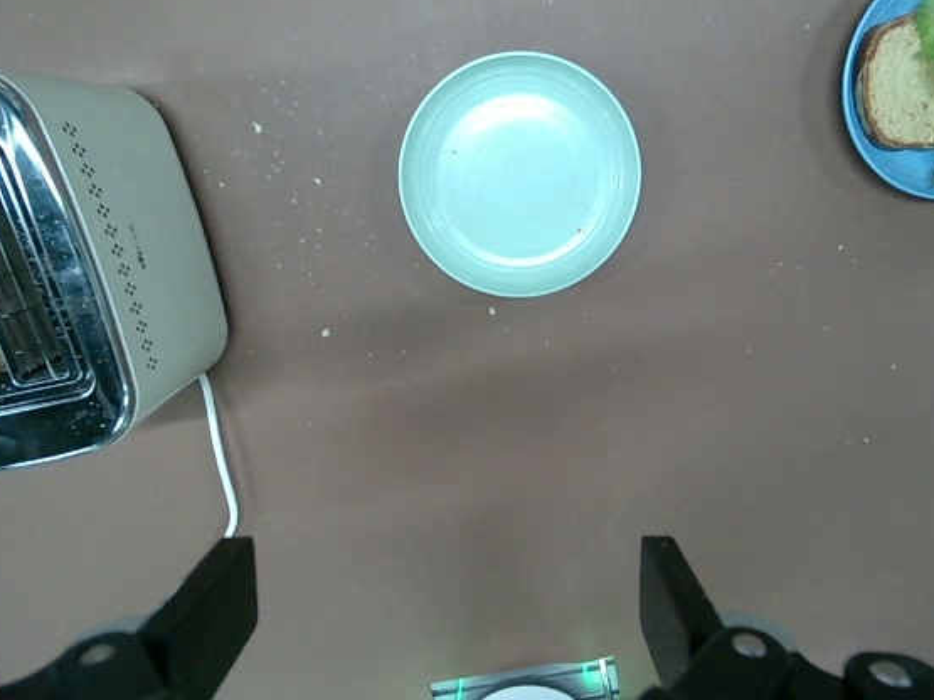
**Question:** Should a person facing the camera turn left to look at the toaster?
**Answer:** no

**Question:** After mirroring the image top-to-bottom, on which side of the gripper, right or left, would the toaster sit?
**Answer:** left

